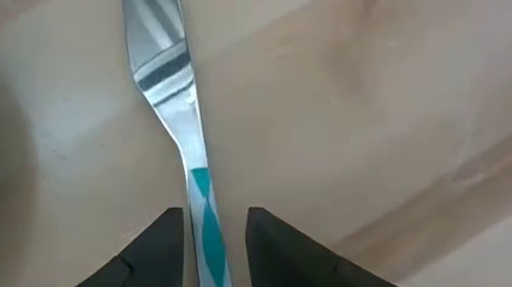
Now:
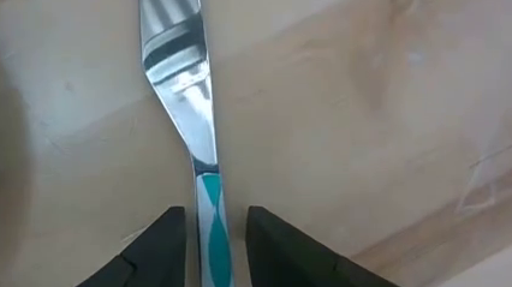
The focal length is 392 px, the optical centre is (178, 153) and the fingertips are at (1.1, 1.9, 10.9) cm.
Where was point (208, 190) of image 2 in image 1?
[198, 182]
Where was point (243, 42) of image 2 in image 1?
[224, 42]
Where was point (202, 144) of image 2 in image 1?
[192, 143]
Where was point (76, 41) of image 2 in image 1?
[69, 57]
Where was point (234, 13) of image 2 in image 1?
[214, 16]
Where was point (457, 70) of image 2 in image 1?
[433, 53]
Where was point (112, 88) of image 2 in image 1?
[104, 97]
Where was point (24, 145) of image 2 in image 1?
[28, 155]
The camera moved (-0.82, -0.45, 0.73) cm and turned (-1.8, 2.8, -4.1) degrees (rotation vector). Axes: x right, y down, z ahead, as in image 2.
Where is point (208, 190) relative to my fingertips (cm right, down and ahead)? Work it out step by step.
In image 1: (198, 182)
Lens distortion: small
With the camera's turn undone = (198, 182) rotated by (1.8, -2.8, 4.1) degrees = (177, 170)
Shift in x = 177 - 208 = -31 px
Pixels from centre = 177 - 178 = -1 px
Depth = (focal length * move right - pixels from centre * move ahead) / shift = (392 * (-0.82) - (-1) * 0.73) / (-31) = (-321.44 - (-0.73)) / (-31) = -320.71 / (-31) = 10.3 cm
Right of the camera = (x - centre x) * depth / focal length = (208 - 178) * 10.3 / 392 = 0.8 cm
Down from the camera = (y - centre y) * depth / focal length = (190 - 153) * 10.3 / 392 = 1.0 cm
Offset = (right, down, depth) - fingertips = (0.8, 1.0, 10.3) - (1.1, 1.9, 10.9) = (-0.3, -0.9, -0.6) cm
Is that point where the fingertips would close? maybe
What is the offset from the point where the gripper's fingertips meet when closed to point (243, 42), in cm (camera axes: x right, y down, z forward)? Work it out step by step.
In image 1: (224, 42)
Lens distortion: small
With the camera's turn undone = (224, 42) rotated by (1.8, -2.8, 4.1) degrees = (213, 32)
Shift in x = 213 - 243 = -30 px
Pixels from centre = 213 - 178 = 35 px
Depth = (focal length * move right - pixels from centre * move ahead) / shift = (392 * (-0.82) - 35 * 0.73) / (-30) = (-321.44 - 25.55) / (-30) = -346.99 / (-30) = 11.6 cm
Right of the camera = (x - centre x) * depth / focal length = (243 - 178) * 11.6 / 392 = 1.9 cm
Down from the camera = (y - centre y) * depth / focal length = (42 - 153) * 11.6 / 392 = -3.3 cm
Offset = (right, down, depth) - fingertips = (1.9, -3.3, 11.6) - (1.1, 1.9, 10.9) = (0.8, -5.2, 0.7) cm
Is that point where the fingertips would close? no
